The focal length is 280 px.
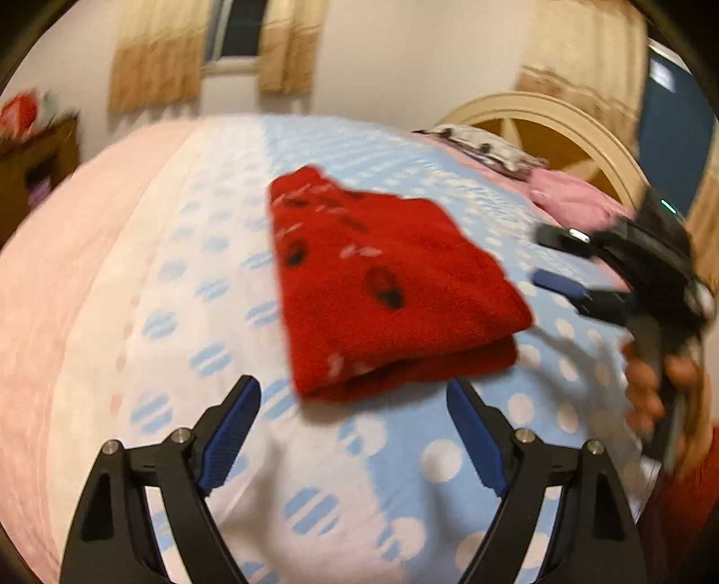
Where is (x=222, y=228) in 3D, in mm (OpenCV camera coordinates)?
(-153, -93, 293)

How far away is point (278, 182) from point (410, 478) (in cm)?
31.9

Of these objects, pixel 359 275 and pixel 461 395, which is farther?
pixel 359 275

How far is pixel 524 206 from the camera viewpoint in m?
0.680

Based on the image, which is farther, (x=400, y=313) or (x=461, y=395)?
(x=400, y=313)

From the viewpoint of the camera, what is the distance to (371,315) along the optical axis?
163 mm

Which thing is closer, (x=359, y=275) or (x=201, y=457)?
(x=201, y=457)

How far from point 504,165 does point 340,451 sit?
129.6 centimetres

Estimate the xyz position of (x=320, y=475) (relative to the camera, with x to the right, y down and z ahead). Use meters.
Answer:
(-0.018, 0.099, 0.139)

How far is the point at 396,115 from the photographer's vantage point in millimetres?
2014

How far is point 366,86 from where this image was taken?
175.4 centimetres

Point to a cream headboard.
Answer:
(562, 117)

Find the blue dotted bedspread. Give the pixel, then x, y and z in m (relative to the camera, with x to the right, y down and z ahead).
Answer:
(450,458), at (0.067, 0.103, 0.156)

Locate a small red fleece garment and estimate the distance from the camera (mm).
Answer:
(382, 288), 174 mm

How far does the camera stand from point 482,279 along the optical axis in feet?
0.639

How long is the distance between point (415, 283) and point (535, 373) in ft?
0.530

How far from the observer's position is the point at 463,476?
147mm

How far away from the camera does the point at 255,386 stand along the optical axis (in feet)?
0.349

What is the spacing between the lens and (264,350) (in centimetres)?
19.5

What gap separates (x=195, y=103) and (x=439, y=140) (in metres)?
1.767
